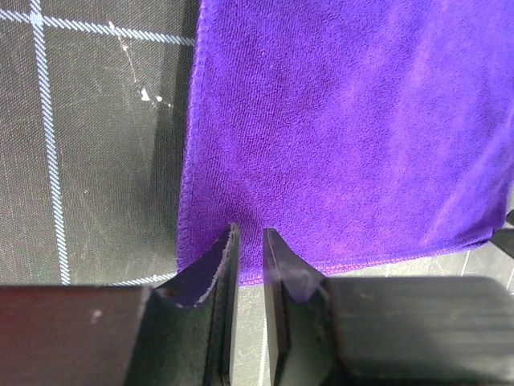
What distance is the purple towel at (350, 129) from the robot's fingertips? Reply in plain English.
From the end effector fingertips to the purple towel it is 0.085 metres.
